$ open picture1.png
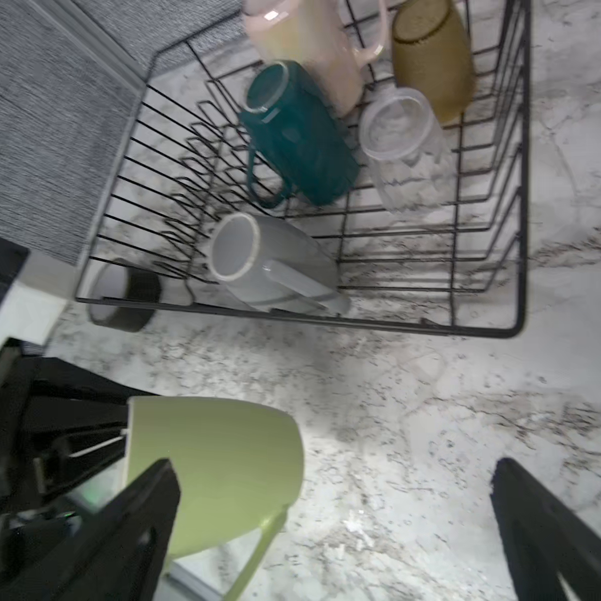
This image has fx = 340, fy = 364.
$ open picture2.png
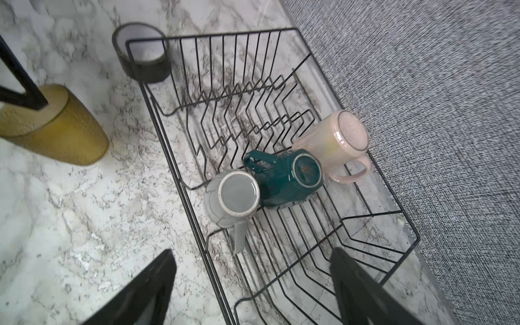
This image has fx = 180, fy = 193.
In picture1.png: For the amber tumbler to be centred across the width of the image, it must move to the left.
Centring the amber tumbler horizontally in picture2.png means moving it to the right.
